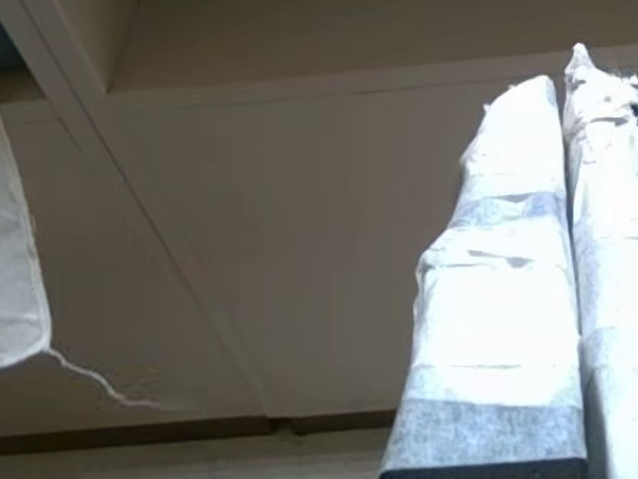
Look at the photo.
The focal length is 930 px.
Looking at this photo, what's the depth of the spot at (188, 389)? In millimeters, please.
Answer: 729 millimetres
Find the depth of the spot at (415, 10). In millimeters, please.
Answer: 478 millimetres
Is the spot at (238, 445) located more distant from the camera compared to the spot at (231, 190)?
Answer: yes
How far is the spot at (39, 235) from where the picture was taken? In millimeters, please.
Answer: 579 millimetres
